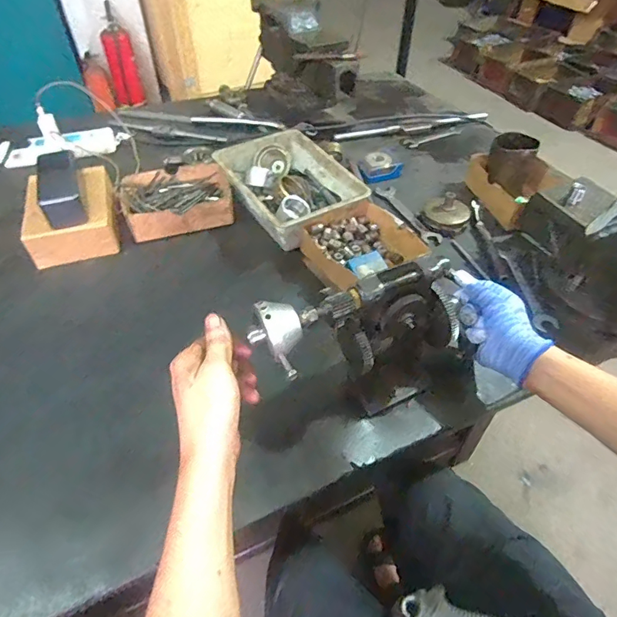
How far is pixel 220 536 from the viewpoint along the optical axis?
0.981ft

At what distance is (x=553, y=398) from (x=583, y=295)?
227 millimetres

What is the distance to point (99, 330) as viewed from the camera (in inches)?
24.02

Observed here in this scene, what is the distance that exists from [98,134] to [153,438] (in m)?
0.686

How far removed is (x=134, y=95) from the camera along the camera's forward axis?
212.7 centimetres

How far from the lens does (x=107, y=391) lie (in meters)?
0.540

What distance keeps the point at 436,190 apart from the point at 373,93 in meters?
0.438

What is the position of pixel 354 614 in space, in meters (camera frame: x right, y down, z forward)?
(0.052, 0.348, 0.511)

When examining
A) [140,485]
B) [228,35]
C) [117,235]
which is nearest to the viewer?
[140,485]

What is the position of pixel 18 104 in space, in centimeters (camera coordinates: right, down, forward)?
(-134.9, -95.3, 204.4)

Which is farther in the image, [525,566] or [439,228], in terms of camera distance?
[439,228]

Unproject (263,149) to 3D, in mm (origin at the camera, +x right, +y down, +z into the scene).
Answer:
(-81, -287, 788)

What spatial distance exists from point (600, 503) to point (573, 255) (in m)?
0.752

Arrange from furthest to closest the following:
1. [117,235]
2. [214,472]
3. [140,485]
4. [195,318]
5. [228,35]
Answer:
[228,35], [117,235], [195,318], [140,485], [214,472]

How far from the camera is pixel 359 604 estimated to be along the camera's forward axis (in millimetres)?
518

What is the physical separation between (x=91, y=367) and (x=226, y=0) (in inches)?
81.17

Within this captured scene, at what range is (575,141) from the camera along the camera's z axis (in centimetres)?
231.6

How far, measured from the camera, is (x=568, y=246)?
61.1 cm

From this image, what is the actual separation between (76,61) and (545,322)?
232.0 cm

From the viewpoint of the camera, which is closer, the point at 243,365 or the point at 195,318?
the point at 243,365

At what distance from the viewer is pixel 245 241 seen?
0.708 meters

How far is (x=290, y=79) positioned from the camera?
104.0cm
